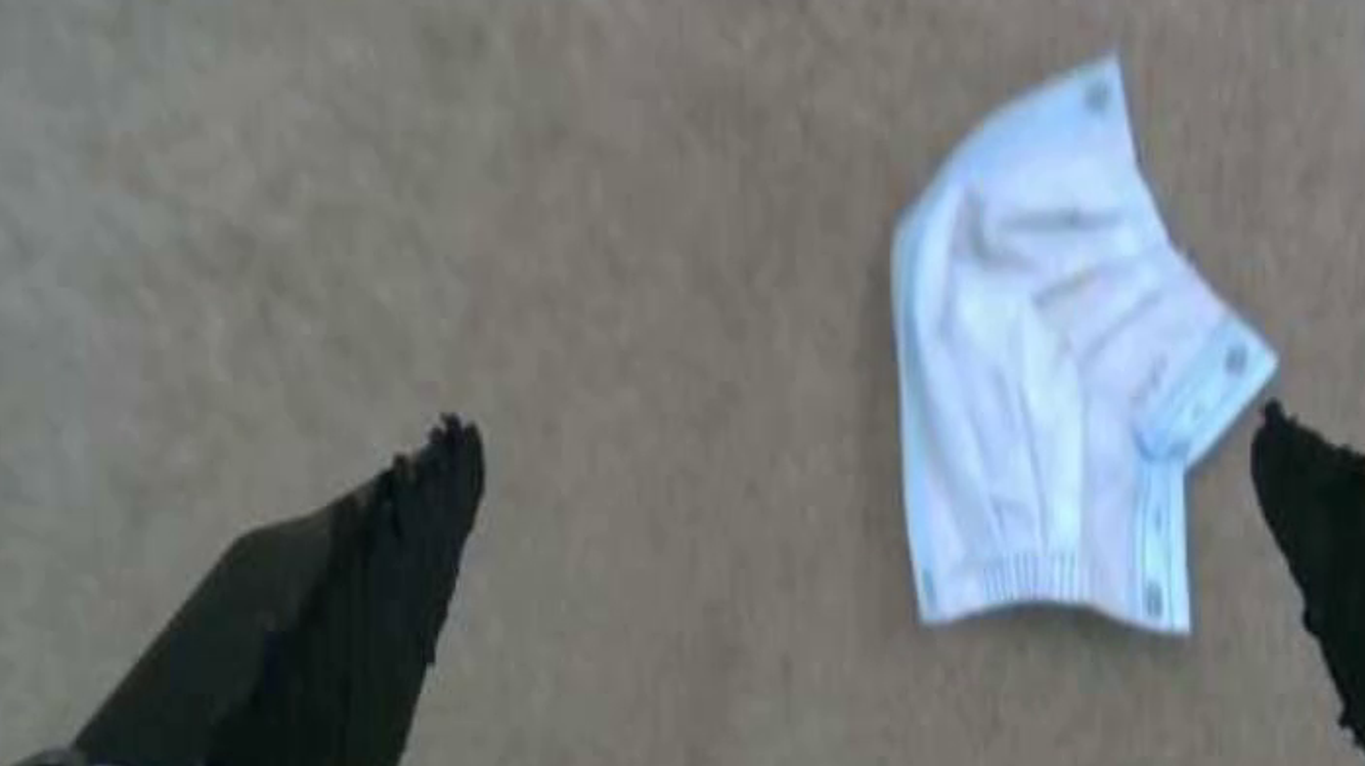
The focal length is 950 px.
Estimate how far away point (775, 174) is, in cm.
29.8
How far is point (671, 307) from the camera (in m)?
0.289
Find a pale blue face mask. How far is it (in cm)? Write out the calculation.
Pixel: (1072, 364)
Opposite edges: (901, 359), (1260, 339)
Size in the image = √((1260 − 901)² + (359 − 339)²) = 360 px
Real size ≈ 11.2 cm
Depth = focal length × real size / size in the image = 950 × 11.2 / 360 = 29.6 cm
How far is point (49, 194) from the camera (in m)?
0.283
